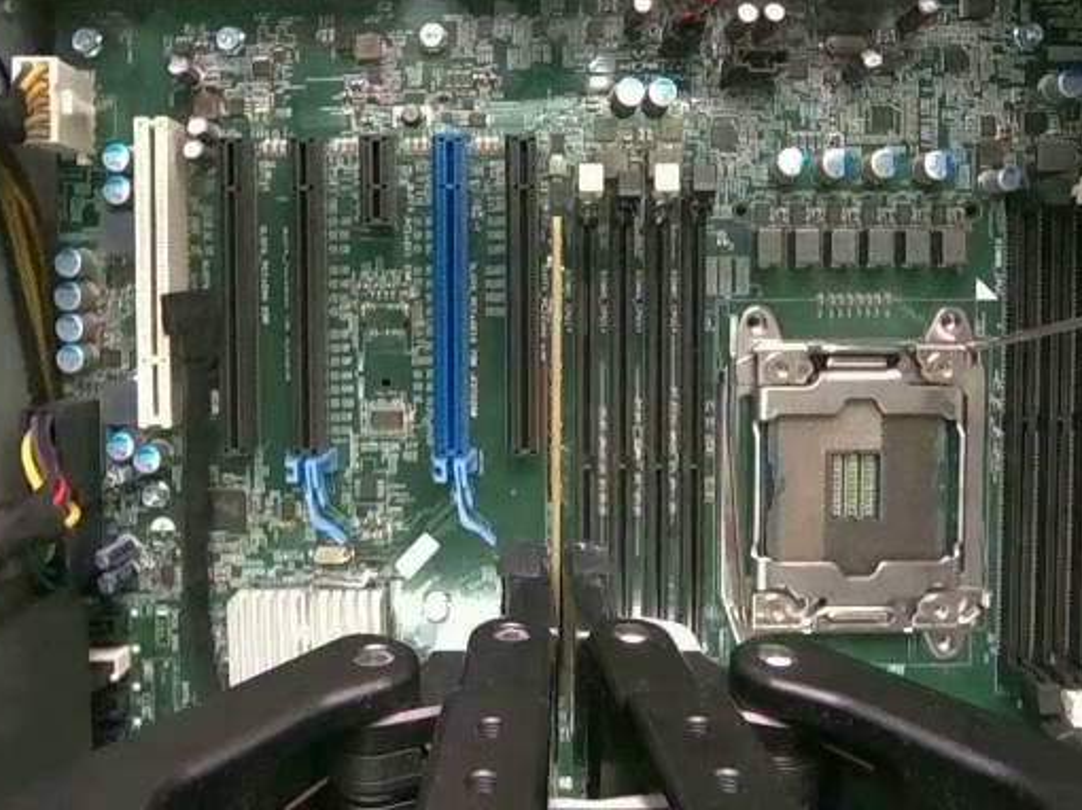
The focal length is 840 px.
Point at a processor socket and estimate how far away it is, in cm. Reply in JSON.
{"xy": [856, 439], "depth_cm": 24.1}
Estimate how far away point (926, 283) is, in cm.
24.3
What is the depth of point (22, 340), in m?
0.240
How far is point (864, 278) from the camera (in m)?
0.243
